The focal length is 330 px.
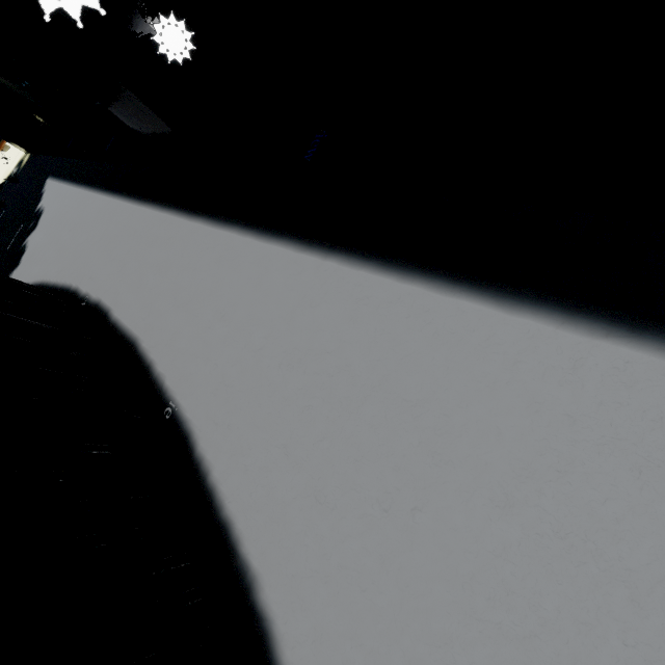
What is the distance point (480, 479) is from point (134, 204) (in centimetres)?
505

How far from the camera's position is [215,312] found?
9.12 feet

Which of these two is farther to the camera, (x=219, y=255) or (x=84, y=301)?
(x=84, y=301)

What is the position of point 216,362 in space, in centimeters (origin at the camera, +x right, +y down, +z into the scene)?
(-90, 23, 259)

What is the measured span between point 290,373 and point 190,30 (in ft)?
8.79

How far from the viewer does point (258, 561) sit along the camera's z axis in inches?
73.1

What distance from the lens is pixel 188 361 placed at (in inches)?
109

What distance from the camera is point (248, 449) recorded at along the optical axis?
216 centimetres

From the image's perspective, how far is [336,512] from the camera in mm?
1736

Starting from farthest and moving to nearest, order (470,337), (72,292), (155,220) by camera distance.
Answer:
(72,292) → (155,220) → (470,337)

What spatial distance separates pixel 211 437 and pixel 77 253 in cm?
436

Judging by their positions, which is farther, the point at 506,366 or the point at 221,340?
the point at 221,340

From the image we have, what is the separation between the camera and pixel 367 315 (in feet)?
6.68

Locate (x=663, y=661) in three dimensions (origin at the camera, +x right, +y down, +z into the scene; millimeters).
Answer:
(1048, 1041, 1053)

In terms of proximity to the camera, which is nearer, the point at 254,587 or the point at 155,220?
the point at 254,587

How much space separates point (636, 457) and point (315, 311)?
1.72 metres

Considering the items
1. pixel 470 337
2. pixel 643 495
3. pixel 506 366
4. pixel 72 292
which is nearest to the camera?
pixel 643 495

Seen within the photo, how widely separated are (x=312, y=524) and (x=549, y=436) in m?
1.24

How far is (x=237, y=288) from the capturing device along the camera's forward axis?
274cm

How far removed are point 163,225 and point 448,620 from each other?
418cm

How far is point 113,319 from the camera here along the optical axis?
3.66m

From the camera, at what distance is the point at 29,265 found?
597 centimetres

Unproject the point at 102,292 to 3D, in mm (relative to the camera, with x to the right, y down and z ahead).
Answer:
(-2796, -486, 4039)
